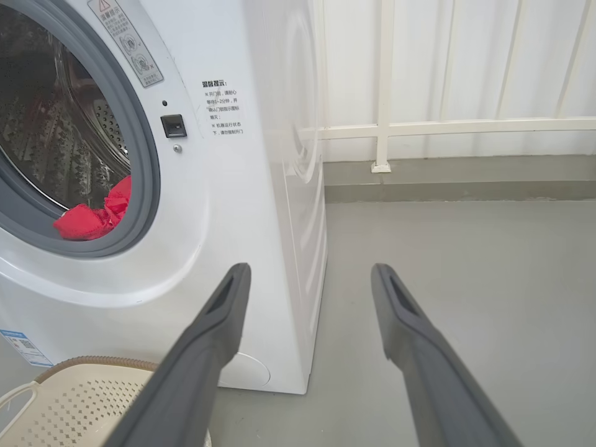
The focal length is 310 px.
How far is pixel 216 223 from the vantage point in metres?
0.34

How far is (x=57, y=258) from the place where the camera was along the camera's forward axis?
0.44 metres

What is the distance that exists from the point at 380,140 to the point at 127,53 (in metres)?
0.99

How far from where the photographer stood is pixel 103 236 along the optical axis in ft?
1.31

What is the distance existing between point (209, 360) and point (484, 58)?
4.180 feet

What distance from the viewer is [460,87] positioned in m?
1.07

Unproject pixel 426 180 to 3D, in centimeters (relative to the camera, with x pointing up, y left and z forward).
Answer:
(14.9, -44.8, 107.4)

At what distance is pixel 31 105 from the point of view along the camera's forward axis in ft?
1.97

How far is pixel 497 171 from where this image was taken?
3.551 ft

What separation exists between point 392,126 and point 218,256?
0.96m

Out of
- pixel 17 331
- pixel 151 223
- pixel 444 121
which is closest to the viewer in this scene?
pixel 151 223

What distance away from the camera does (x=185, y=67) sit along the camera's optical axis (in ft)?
0.86

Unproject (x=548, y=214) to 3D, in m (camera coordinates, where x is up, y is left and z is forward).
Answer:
(0.029, -0.784, 0.935)

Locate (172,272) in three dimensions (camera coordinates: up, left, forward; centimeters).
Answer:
(-6.5, 16.9, 40.6)

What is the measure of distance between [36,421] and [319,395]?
0.44m

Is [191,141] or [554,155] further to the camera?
[554,155]

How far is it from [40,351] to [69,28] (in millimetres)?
577

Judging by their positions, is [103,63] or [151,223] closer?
[103,63]

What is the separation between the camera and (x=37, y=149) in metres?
0.60

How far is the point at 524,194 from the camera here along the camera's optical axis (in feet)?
3.32

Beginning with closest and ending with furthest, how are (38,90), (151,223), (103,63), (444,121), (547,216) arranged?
1. (103,63)
2. (151,223)
3. (38,90)
4. (547,216)
5. (444,121)

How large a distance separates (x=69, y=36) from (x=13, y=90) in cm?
41.7

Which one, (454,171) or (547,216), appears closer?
(547,216)
